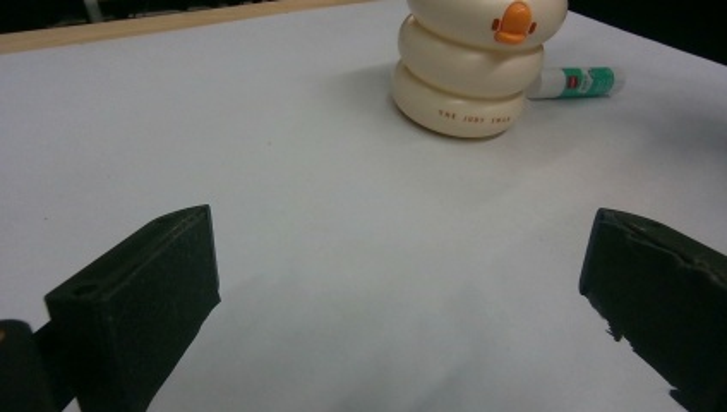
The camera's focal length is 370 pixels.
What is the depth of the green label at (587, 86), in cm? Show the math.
Real size ≈ 2.4 cm
Endpoints: (587, 69), (587, 96)
Apparent size = 96 - 69 = 27 px
Distance = focal length × real size / apparent size = 370 × 2.4 / 27 = 32.9 cm
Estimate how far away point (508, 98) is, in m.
0.253
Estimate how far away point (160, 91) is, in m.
0.273
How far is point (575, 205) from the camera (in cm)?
23.6
